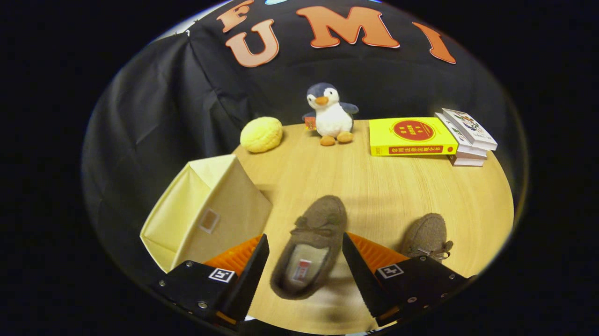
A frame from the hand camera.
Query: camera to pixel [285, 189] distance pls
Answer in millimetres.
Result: 383 mm.
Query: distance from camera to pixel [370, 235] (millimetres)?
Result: 243 mm.
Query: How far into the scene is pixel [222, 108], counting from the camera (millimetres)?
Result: 783 mm.
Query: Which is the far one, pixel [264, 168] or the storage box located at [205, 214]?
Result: Pixel [264, 168].
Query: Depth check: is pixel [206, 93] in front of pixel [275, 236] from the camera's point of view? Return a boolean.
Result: False
